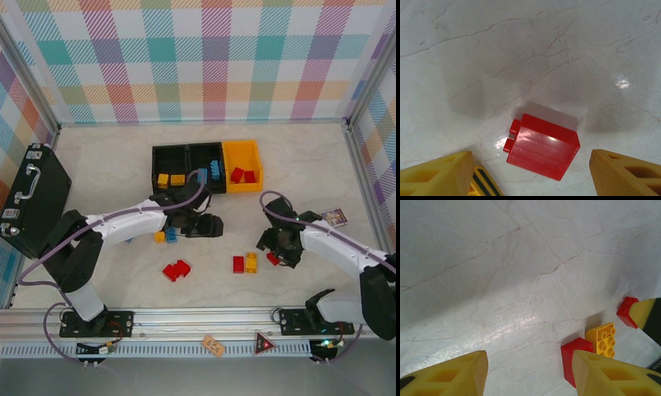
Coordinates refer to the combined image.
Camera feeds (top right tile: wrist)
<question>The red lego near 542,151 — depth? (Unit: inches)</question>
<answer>Approximately 3.9 inches.</answer>
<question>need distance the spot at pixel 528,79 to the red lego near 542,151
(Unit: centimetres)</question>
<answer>My estimate is 4.5 centimetres.</answer>
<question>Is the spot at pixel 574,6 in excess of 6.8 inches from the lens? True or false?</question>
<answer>False.</answer>
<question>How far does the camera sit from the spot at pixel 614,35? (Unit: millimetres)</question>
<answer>84 millimetres, roughly.</answer>
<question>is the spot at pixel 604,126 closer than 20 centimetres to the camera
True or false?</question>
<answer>True.</answer>
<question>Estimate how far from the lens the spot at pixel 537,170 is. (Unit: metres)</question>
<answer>It's roughly 0.105 metres from the lens.</answer>
